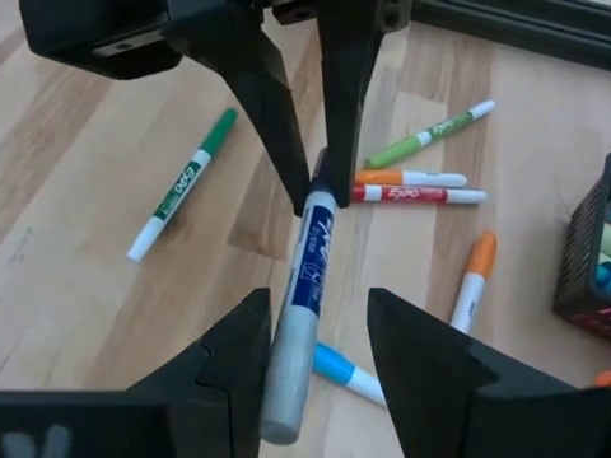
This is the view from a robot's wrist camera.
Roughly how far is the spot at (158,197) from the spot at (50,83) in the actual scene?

0.140 meters

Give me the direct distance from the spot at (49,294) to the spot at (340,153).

0.193 meters

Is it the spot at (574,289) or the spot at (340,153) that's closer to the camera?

the spot at (340,153)

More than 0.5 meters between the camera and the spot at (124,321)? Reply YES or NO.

NO

